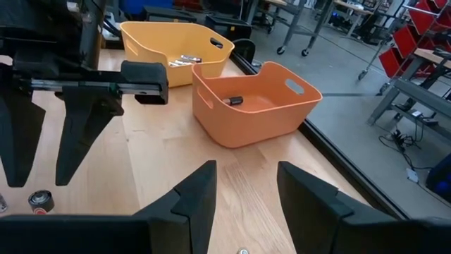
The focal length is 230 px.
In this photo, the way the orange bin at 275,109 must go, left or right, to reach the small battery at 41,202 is left.
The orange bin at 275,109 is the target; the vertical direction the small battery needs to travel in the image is up.
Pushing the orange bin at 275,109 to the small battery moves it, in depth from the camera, closer
